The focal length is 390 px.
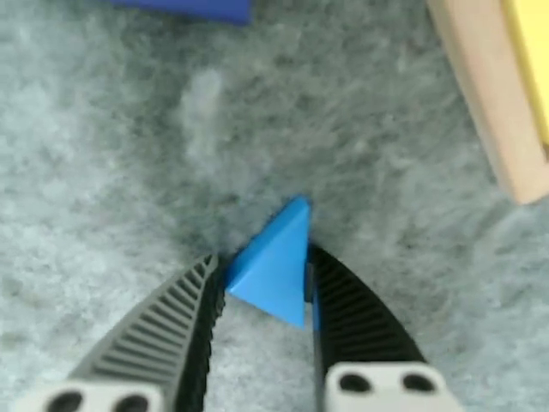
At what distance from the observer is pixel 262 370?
0.142m

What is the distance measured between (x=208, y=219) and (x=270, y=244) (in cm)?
1.8

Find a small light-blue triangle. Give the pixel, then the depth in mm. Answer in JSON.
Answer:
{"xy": [273, 265], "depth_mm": 107}

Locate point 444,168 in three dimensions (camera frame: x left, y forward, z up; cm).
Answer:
(-4.8, 10.5, 0.9)

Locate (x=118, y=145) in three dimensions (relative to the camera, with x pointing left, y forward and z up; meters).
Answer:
(0.034, 0.090, 0.013)

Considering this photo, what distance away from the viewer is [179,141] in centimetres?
8.9

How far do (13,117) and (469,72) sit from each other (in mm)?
103

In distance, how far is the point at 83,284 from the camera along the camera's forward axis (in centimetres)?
11.4

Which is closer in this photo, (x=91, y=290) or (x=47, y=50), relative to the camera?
(x=47, y=50)

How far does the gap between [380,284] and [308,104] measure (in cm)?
6.7

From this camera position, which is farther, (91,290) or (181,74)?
(91,290)

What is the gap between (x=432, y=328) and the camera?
140mm

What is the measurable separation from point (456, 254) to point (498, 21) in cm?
6.8

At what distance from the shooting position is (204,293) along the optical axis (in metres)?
0.100

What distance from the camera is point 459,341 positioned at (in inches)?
5.73

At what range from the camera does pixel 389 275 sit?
12.4 cm

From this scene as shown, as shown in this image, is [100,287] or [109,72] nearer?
[109,72]

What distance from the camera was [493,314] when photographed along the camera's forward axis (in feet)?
0.457

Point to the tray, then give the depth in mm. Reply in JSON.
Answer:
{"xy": [489, 103], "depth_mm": 92}
